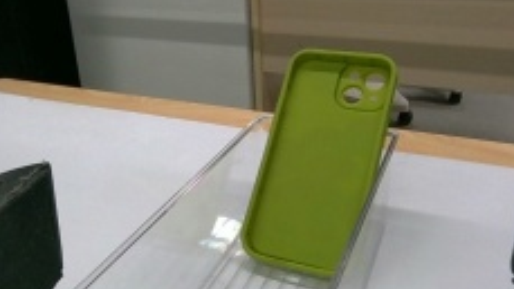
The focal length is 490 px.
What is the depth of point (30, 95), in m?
0.712
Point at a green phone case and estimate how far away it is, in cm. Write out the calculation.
Location: (322, 160)
Endpoints: (291, 268), (350, 52)
Span in the image = √((350 - 291)² + (268 - 52)²) = 224 px
Actual span ≈ 15.2 cm
Distance = focal length × actual span / span in the image = 490 × 15.2 / 224 = 33.2 cm
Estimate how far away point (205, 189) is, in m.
0.290
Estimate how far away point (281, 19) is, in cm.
155.6
